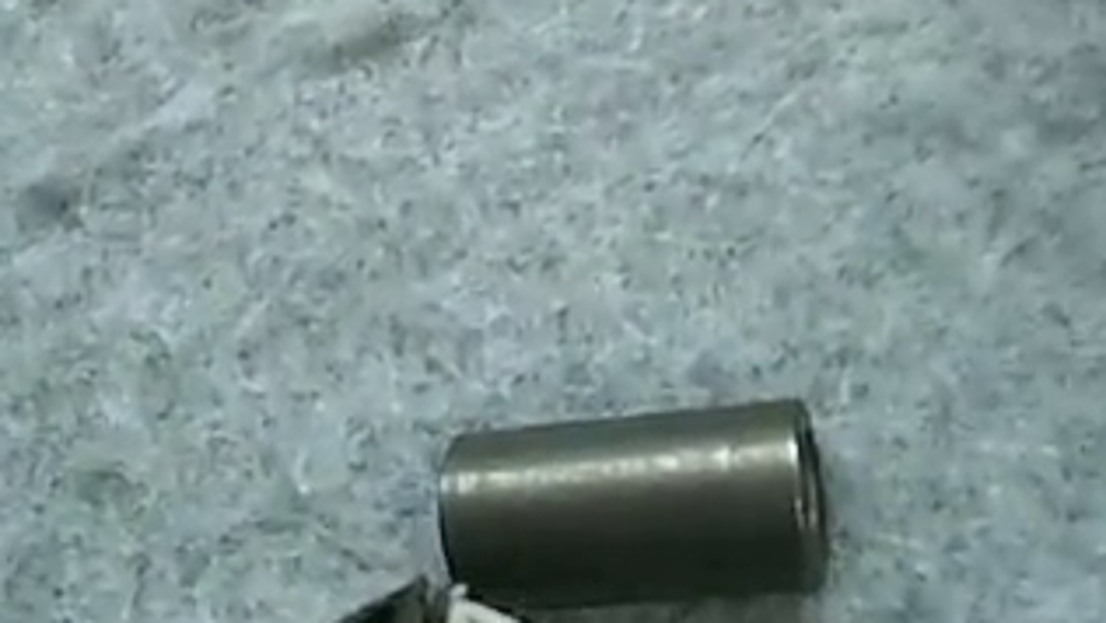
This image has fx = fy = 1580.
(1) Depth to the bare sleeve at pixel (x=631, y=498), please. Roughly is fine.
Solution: approximately 6 inches
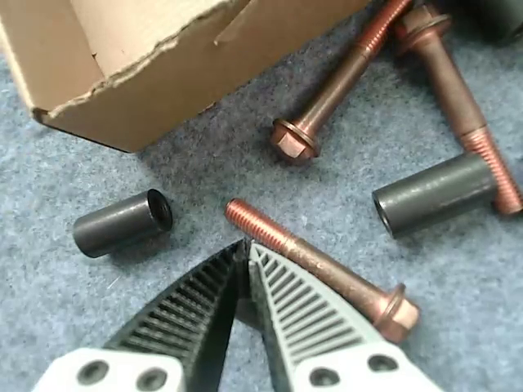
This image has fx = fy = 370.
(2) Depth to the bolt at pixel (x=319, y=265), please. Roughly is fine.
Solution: approximately 5 inches
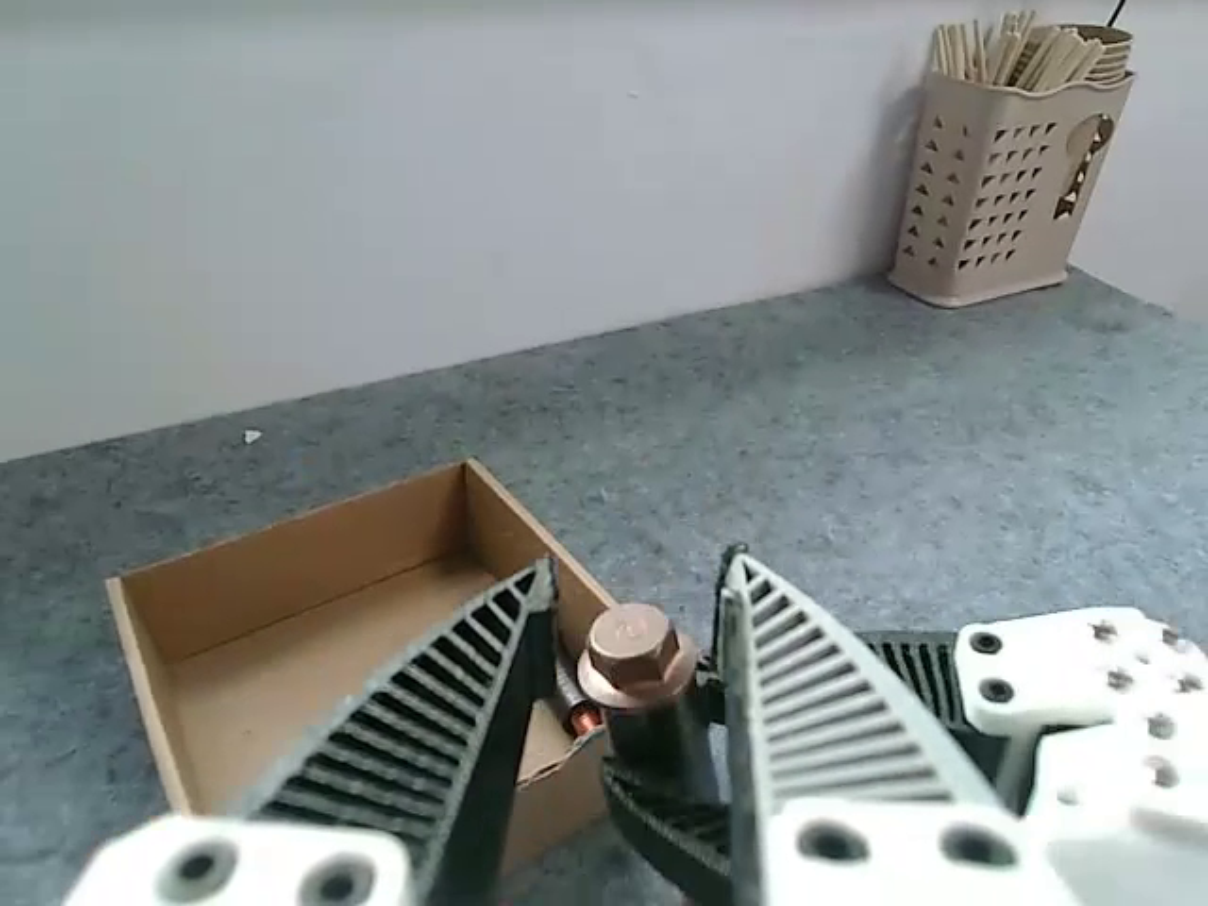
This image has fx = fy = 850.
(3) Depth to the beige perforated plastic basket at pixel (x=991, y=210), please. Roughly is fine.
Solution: approximately 24 inches
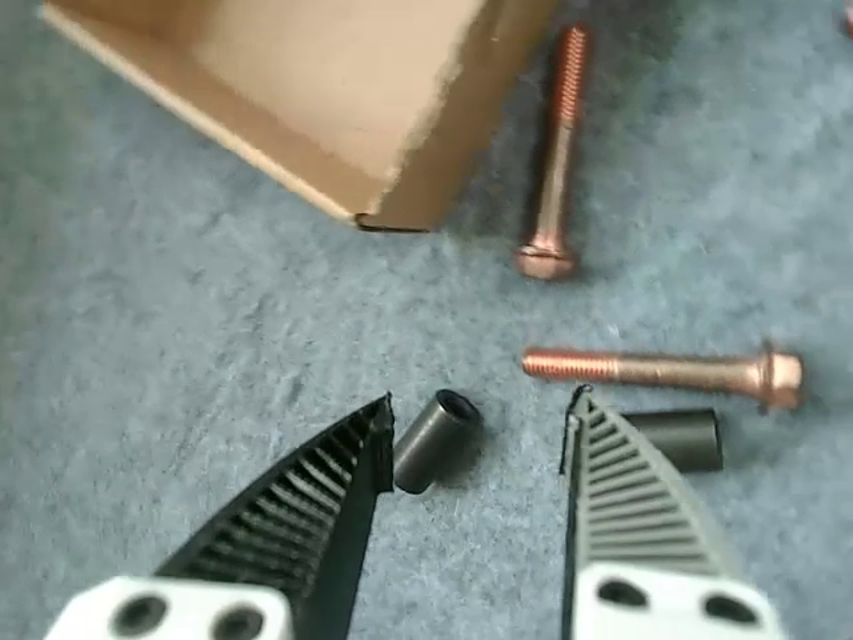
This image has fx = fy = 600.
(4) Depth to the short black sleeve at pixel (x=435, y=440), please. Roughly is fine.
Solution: approximately 8 inches
